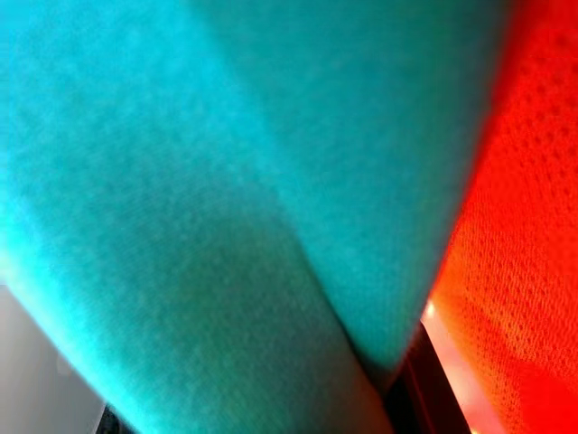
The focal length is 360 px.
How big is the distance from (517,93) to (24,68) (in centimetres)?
8.9

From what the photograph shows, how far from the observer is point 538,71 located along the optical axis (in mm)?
70

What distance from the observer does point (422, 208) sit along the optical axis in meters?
0.059

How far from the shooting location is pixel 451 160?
0.059m

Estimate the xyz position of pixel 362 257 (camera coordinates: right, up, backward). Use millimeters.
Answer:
(13, -7, -58)

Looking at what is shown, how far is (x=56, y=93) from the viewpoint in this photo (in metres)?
0.050

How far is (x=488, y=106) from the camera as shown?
62mm

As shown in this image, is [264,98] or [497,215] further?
[497,215]

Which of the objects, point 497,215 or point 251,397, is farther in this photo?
point 497,215

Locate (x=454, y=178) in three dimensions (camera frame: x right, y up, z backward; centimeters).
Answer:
(2.9, 0.6, -6.0)

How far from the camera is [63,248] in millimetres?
50

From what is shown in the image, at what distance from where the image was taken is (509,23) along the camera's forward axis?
0.061 meters

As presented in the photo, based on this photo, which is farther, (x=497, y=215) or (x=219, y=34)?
(x=497, y=215)

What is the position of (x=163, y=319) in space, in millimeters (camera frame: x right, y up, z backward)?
(-18, -15, -52)

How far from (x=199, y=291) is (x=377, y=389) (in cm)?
3.7

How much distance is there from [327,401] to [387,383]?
1.4 cm

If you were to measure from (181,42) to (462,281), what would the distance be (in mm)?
99

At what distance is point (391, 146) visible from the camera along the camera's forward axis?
0.057 m

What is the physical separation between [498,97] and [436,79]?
16 mm

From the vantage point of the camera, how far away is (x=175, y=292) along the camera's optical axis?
2.06 inches
